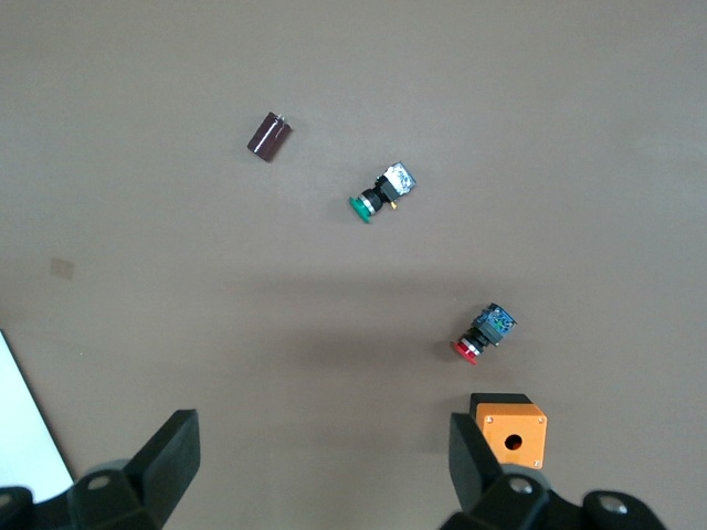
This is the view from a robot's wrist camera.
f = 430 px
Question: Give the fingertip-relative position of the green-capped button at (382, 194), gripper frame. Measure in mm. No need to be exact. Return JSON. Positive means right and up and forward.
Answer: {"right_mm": 46, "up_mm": 104, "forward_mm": 363}

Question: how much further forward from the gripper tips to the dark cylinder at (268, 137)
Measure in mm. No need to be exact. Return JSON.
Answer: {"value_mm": 359}

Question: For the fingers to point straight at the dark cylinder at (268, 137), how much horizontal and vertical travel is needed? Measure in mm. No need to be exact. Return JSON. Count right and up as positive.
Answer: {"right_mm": -88, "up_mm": 171}

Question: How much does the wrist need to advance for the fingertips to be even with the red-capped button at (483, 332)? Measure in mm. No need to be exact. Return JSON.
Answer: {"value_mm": 364}

